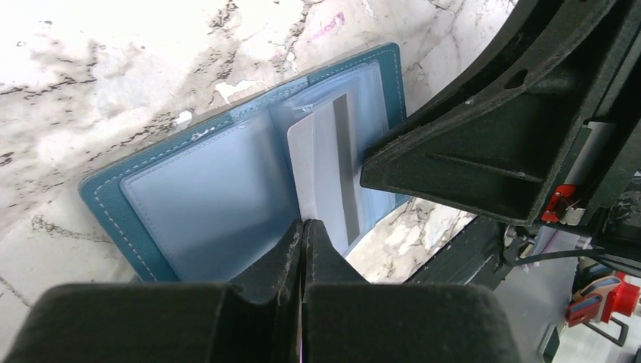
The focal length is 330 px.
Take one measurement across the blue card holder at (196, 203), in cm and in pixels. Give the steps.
Actual size ~ 12.9 cm
Edges: (126, 256), (379, 138)
Size in pixels = sqrt((379 - 126)**2 + (256 - 138)**2) = 279 px
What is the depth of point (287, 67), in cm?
14.8
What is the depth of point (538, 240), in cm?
47.8
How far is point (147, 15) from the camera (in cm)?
10.9
